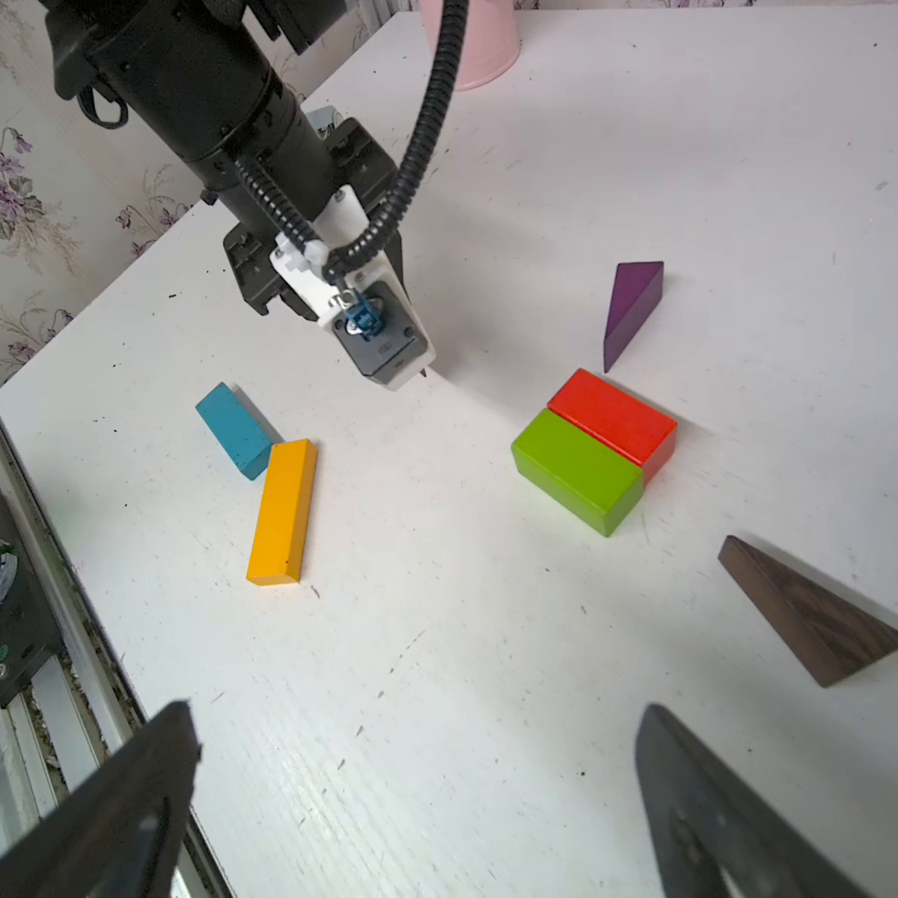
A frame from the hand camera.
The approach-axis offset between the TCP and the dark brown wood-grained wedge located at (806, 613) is 86 millimeters.
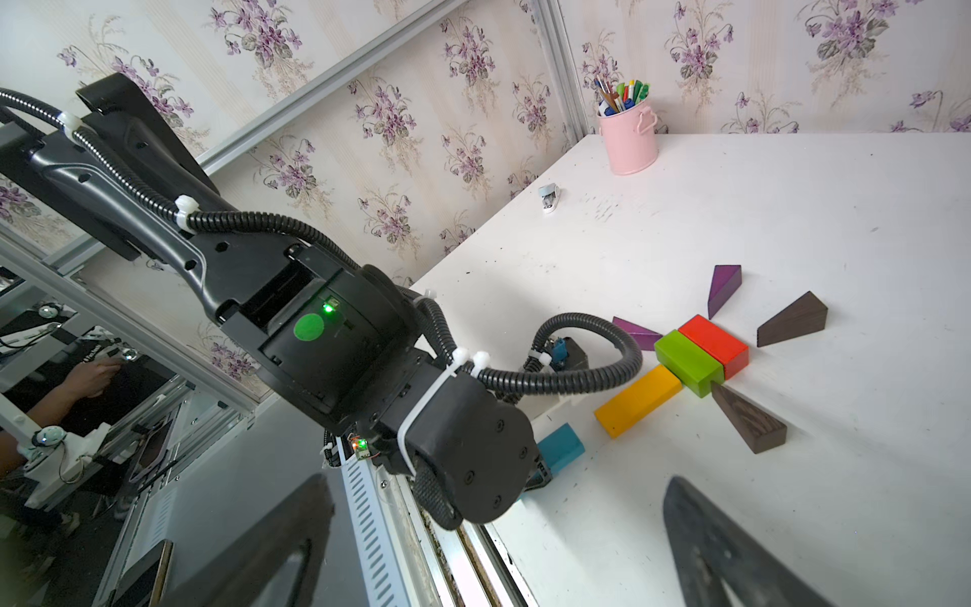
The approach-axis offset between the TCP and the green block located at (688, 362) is 223 millimeters.
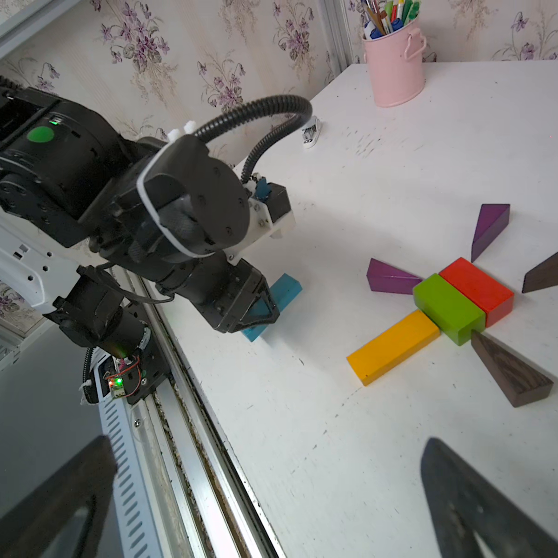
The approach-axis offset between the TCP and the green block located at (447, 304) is 200 millimeters.
